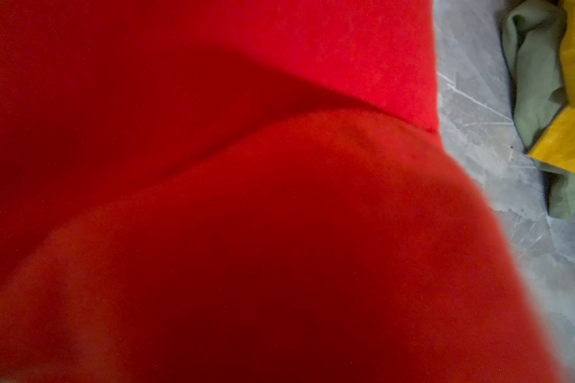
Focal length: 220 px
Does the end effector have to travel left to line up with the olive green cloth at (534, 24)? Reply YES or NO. NO
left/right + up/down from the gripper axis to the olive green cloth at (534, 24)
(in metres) right by 0.199 m, up by 0.120 m
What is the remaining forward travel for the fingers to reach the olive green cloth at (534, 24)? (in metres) 0.140 m
